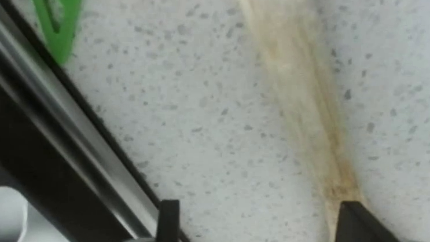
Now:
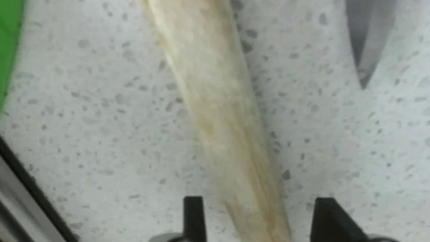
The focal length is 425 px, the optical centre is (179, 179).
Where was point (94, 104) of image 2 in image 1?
[157, 37]
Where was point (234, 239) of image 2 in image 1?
[294, 167]
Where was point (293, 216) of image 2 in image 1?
[354, 137]
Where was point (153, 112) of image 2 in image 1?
[214, 40]
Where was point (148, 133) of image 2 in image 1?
[209, 63]
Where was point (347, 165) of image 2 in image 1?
[410, 78]
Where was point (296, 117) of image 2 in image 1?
[357, 31]
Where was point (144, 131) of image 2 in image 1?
[206, 61]
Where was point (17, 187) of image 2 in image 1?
[88, 128]
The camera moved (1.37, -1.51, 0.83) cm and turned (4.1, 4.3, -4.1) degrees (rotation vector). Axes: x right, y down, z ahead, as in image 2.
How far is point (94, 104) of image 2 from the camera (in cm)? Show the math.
In image 1: (157, 37)
Lens distortion: small
With the camera's turn undone = (157, 37) rotated by (-4.1, -4.3, 4.1) degrees = (135, 67)
Disparity in x = 135 - 94 = 41 px
Pixels from centre = 135 - 179 = -44 px
Depth = (focal length · move right - pixels from centre · move ahead) / disparity = (425 · 1.37 - (-44) · 0.83) / 41 = (582.25 - (-36.52)) / 41 = 618.77 / 41 = 15.1 cm
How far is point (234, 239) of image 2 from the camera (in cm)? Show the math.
In image 1: (294, 167)
Lens distortion: small
With the camera's turn undone = (294, 167) rotated by (-4.1, -4.3, 4.1) degrees = (260, 204)
Disparity in y = 204 - 239 = -35 px
Pixels from centre = 204 - 179 = 25 px
Depth = (focal length · move down - pixels from centre · move ahead) / disparity = (425 · (-1.51) - 25 · 0.83) / (-35) = (-641.75 - 20.75) / (-35) = -662.5 / (-35) = 18.9 cm
